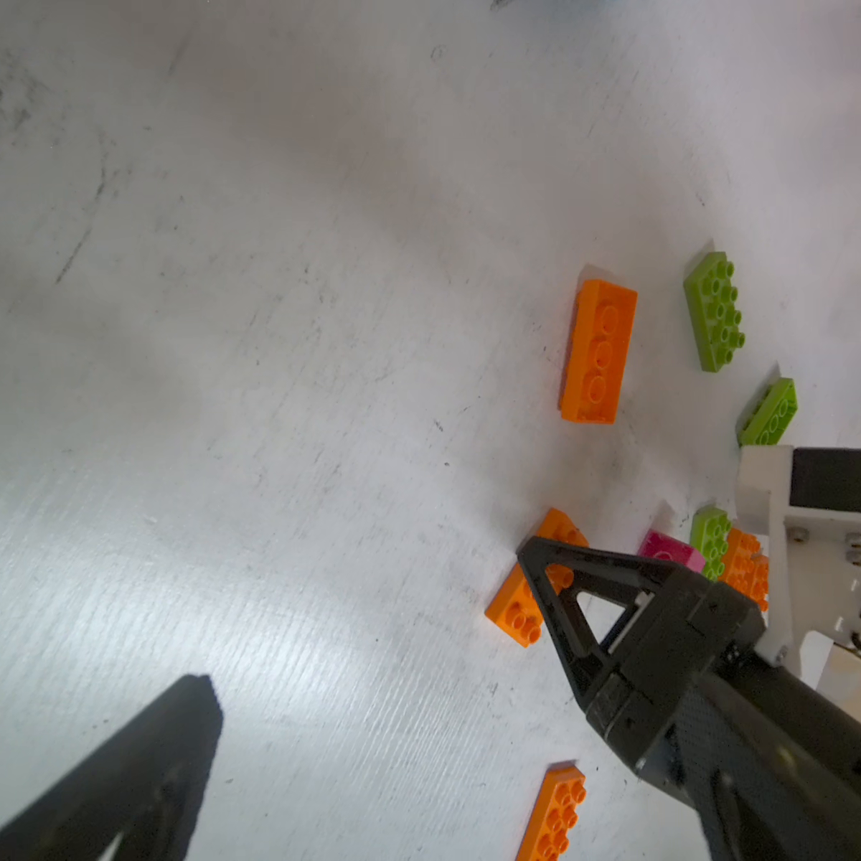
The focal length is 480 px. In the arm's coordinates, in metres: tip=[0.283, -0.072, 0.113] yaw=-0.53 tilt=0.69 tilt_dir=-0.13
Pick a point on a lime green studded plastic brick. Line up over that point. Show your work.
Lime green studded plastic brick: pixel (708, 288)
Where the gripper would land: (280, 529)
Offset right in the picture: about 0.246 m
Offset up in the picture: about 0.085 m
Picture right, in the arm's axes = (cos(yaw), sin(yaw)) = (cos(-0.53), sin(-0.53)) = (0.863, -0.506)
Picture up, in the arm's axes = (-sin(yaw), cos(yaw)) = (0.506, 0.863)
Move = offset right * picture right + offset up * picture up = 0.246 * (0.863, -0.506) + 0.085 * (0.506, 0.863) = (0.255, -0.051) m
Goal = tip + move = (0.283, -0.072) + (0.255, -0.051) = (0.538, -0.123) m
Distance to move = sqrt(0.255^2 + (-0.051)^2) = 0.260 m
Lined up before moving (within 0.02 m)? 0.260 >= 0.02, so no
